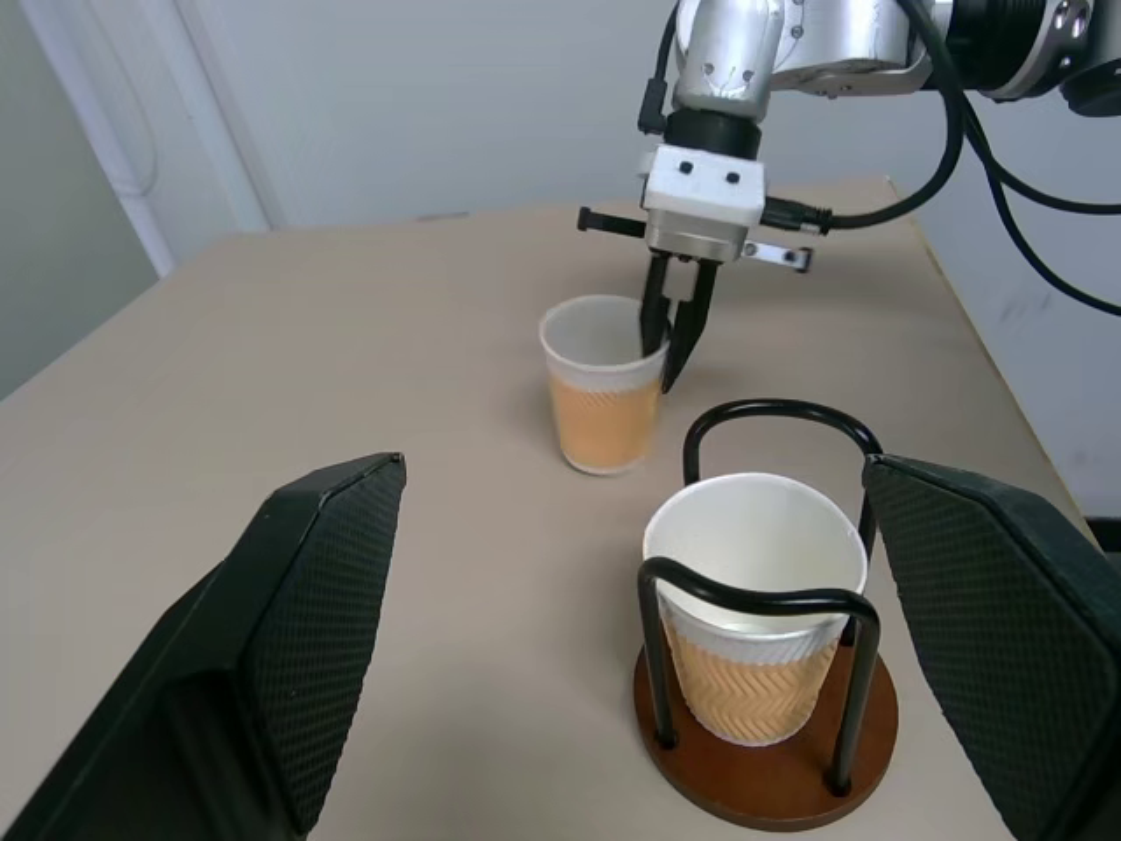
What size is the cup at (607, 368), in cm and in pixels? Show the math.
Actual size ≈ 9.9 cm
Edge pixels: (595, 297), (626, 471)
Size in the image = √((626 - 595)² + (471 - 297)²) = 177 px
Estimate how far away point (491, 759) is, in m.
0.28
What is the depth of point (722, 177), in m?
0.29
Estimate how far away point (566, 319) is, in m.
0.39
